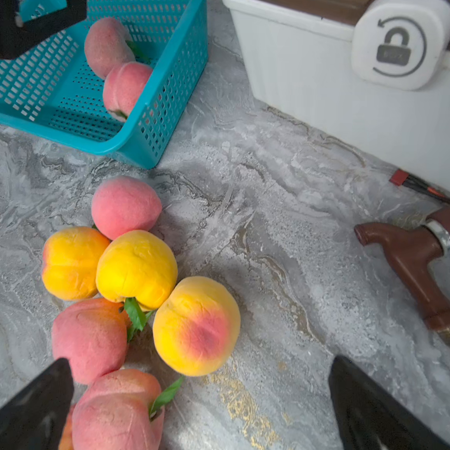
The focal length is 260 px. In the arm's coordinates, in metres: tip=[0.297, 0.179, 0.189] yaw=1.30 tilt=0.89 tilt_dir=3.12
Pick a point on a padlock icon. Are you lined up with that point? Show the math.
Padlock icon: pixel (392, 54)
Spot straight below the gripper: (258, 350)
Error right in the image: about 0.108 m
Error up in the image: about 0.162 m
Image right, in the arm's axes = (cos(yaw), sin(yaw)) = (cos(1.30), sin(1.30)) = (0.267, 0.964)
Image up, in the arm's axes = (-sin(yaw), cos(yaw)) = (-0.964, 0.267)
Move = error right * image right + error up * image up = 0.108 * (0.267, 0.964) + 0.162 * (-0.964, 0.267) = (-0.127, 0.147) m
Target = tip + move = (0.297, 0.179) + (-0.127, 0.147) = (0.170, 0.326) m
Distance to move = sqrt((-0.127)^2 + 0.147^2) = 0.194 m
Lined up (within 0.02 m)? 0.194 >= 0.02, so no
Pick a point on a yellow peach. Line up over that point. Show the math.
Yellow peach: pixel (73, 249)
Spot straight below the gripper: (258, 350)
Error right in the image: about -0.185 m
Error up in the image: about 0.093 m
Image right, in the arm's axes = (cos(yaw), sin(yaw)) = (cos(1.30), sin(1.30)) = (0.267, 0.964)
Image up, in the arm's axes = (-sin(yaw), cos(yaw)) = (-0.964, 0.267)
Move = error right * image right + error up * image up = -0.185 * (0.267, 0.964) + 0.093 * (-0.964, 0.267) = (-0.139, -0.154) m
Target = tip + move = (0.297, 0.179) + (-0.139, -0.154) = (0.158, 0.025) m
Distance to move = sqrt((-0.139)^2 + (-0.154)^2) = 0.207 m
Lined up before the move (within 0.02 m)? 0.207 >= 0.02, so no
